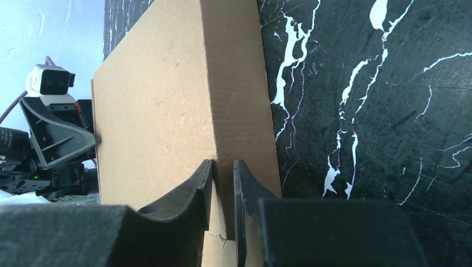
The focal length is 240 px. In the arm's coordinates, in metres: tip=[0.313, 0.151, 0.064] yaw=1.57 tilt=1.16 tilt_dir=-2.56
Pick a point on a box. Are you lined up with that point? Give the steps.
Box: at (182, 114)
Where the gripper would land if lowered straight down: (262, 160)
Error right in the image: about -0.034 m
Error up in the image: about 0.033 m
Image right, in the arm's axes = (cos(yaw), sin(yaw)) = (cos(1.57), sin(1.57)) = (0.001, 1.000)
Image up, in the arm's axes = (-sin(yaw), cos(yaw)) = (-1.000, 0.001)
Move = error right * image right + error up * image up = -0.034 * (0.001, 1.000) + 0.033 * (-1.000, 0.001) = (-0.033, -0.034) m
New position = tip + move = (0.313, 0.151) + (-0.033, -0.034) = (0.280, 0.117) m
Distance to move = sqrt((-0.033)^2 + (-0.034)^2) = 0.047 m
Lined up (within 0.02 m)? 0.047 >= 0.02, so no
